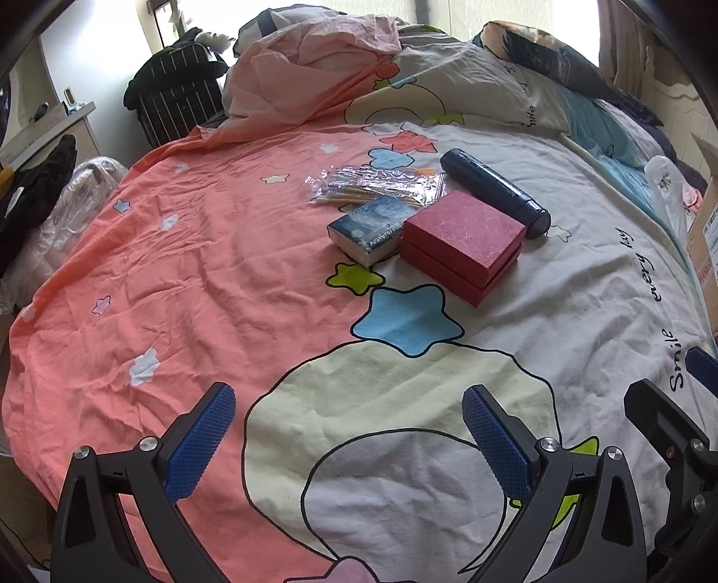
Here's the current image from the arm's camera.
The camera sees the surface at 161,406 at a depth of 0.150 meters.
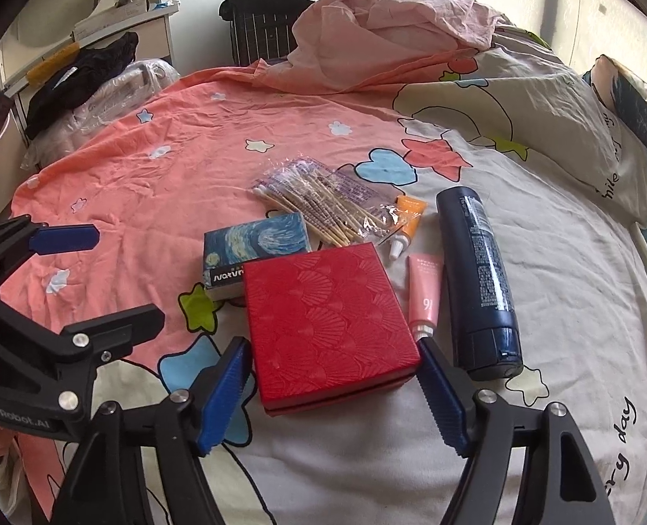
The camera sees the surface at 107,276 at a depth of 0.169 meters.
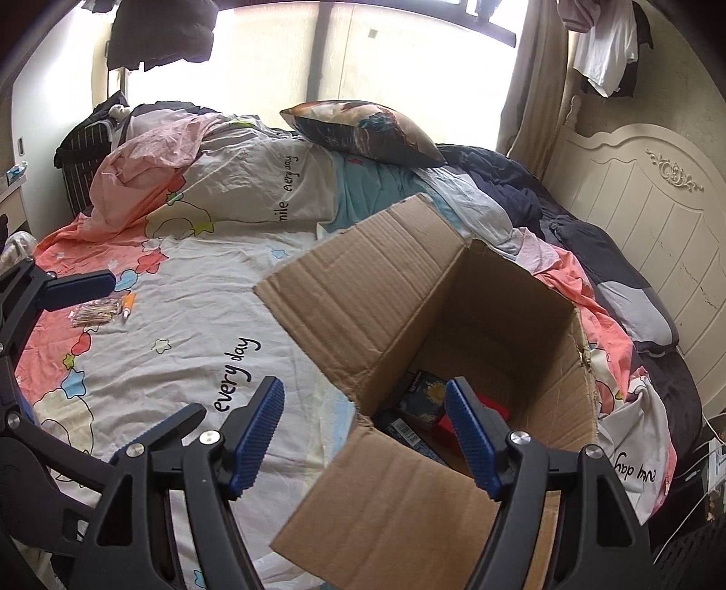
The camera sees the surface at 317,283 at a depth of 0.163 meters.
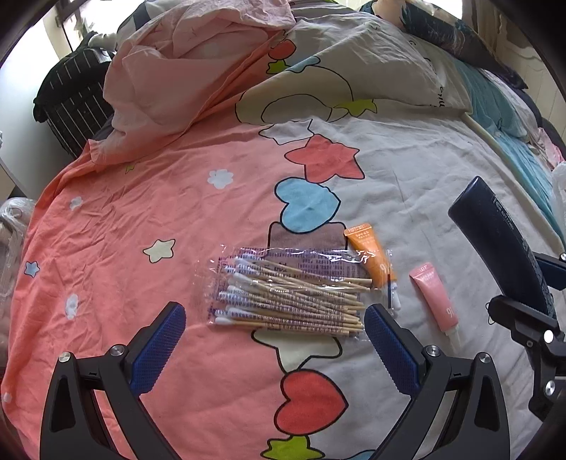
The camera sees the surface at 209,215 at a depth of 0.196 meters.
